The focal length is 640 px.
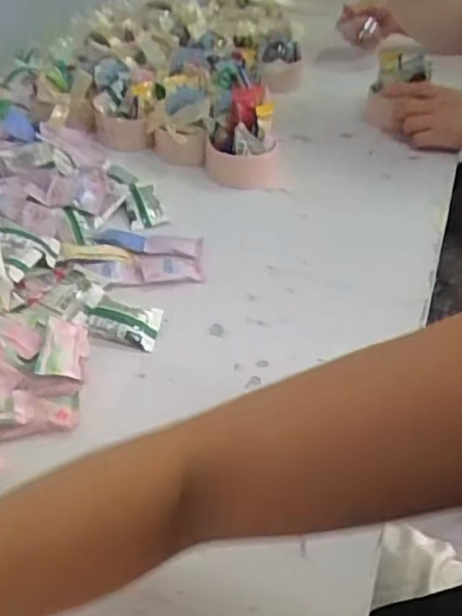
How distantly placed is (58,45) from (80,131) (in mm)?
350

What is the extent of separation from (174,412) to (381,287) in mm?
264

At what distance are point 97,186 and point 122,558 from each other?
48.7 centimetres

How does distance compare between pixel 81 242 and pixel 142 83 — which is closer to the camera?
pixel 81 242

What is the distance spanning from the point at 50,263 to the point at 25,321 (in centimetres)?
9.3

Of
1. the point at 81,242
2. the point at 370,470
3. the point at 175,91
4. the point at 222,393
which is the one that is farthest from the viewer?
the point at 175,91

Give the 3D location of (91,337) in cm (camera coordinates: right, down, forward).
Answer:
(-12.0, 2.6, 55.0)

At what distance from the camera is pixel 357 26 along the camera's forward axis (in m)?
1.078

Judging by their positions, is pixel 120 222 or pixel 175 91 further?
pixel 175 91

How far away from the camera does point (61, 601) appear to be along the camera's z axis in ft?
0.986

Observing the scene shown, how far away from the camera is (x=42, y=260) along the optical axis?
24.30 inches

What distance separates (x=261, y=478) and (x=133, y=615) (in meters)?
0.147

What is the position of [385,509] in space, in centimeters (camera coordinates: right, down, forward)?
(7.2, 9.4, 29.8)

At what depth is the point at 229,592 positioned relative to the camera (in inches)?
15.40

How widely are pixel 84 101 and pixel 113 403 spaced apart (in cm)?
49.5

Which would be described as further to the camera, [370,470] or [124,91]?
[124,91]

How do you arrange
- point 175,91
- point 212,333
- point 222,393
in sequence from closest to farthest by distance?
point 222,393, point 212,333, point 175,91

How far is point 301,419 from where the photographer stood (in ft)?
1.007

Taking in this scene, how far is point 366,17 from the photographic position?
3.506 ft

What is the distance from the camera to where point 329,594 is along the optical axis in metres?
0.394

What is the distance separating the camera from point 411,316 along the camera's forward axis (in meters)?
0.619

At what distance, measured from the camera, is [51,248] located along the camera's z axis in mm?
639

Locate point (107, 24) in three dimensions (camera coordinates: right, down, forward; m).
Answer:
(-0.182, -0.415, 0.961)
